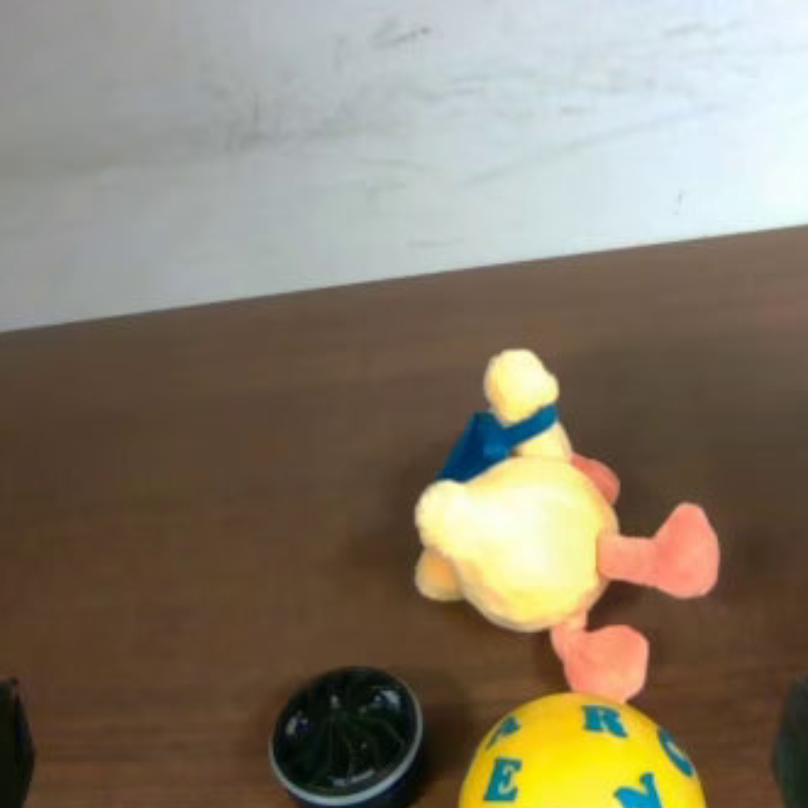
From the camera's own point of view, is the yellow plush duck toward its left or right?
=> right
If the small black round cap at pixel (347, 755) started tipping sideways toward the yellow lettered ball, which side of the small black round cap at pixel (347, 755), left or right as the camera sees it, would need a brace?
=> right
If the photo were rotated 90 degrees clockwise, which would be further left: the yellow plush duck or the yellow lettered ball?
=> the yellow lettered ball
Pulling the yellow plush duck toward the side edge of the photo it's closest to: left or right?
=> right
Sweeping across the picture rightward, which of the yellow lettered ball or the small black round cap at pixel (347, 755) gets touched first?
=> the small black round cap
